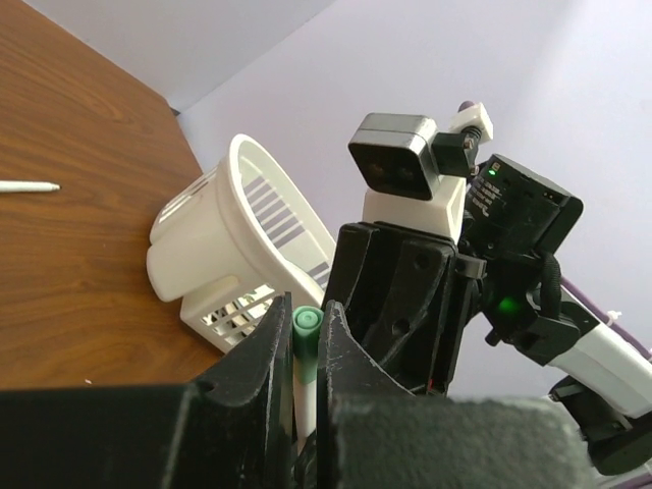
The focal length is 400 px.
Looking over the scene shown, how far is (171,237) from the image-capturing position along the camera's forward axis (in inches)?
17.90

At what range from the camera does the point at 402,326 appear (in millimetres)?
190

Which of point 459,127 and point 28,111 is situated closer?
point 459,127

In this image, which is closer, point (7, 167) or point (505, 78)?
point (7, 167)

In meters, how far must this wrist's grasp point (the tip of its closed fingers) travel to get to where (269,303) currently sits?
0.347

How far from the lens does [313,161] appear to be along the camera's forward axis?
2.736 ft

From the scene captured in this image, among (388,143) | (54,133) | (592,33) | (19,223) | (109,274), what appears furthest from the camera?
(592,33)

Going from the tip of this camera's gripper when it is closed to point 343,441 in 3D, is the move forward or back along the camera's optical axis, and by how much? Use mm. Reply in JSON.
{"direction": "back", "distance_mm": 105}

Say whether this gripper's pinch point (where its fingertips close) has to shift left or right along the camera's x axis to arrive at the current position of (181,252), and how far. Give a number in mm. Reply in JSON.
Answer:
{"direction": "left", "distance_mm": 159}

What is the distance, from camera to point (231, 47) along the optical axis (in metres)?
0.823

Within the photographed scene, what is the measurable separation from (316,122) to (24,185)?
574 mm

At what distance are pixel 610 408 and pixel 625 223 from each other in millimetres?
388

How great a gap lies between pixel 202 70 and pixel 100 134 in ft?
1.232

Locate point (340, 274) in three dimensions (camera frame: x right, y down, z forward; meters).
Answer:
(0.004, 0.014, 0.213)

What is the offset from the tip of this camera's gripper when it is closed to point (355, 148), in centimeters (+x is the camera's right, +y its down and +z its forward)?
(2.0, -7.5, 5.5)

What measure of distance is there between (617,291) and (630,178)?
0.193m

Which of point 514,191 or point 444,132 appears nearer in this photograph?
point 444,132

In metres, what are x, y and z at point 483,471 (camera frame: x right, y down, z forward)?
(0.012, 0.017, 0.030)

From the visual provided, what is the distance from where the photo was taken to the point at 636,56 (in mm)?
679

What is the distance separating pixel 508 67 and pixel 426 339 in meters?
0.716

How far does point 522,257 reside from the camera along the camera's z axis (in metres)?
0.267

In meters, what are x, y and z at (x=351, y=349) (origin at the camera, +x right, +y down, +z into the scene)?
(0.005, 0.025, 0.097)

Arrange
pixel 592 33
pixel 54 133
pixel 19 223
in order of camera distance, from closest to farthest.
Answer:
1. pixel 19 223
2. pixel 54 133
3. pixel 592 33

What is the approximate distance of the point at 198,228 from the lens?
43.7 centimetres

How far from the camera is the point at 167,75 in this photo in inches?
31.78

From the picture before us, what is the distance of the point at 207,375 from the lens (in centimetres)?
8.3

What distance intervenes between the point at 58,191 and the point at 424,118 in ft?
1.308
